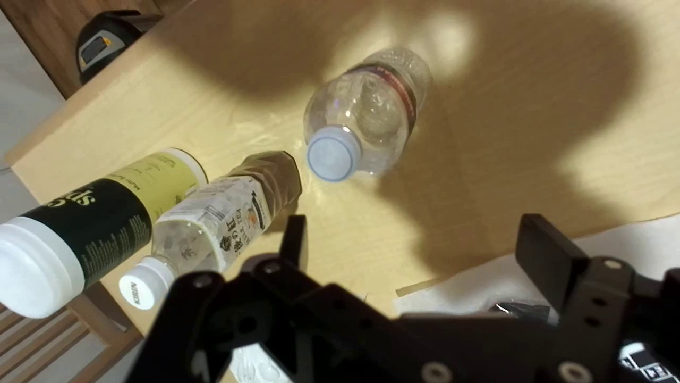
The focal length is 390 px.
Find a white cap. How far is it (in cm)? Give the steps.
Pixel: (333, 150)
Endpoints: (334, 125), (334, 181)
Size in pixels = 181 − 125 = 56 px
Real size ≈ 2.8 cm
Distance from the camera = focal length × real size ÷ size in pixels = 390 × 2.8 ÷ 56 = 19.5 cm
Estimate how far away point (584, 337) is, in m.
0.080
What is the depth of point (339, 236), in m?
0.466
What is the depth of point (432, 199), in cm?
41.0
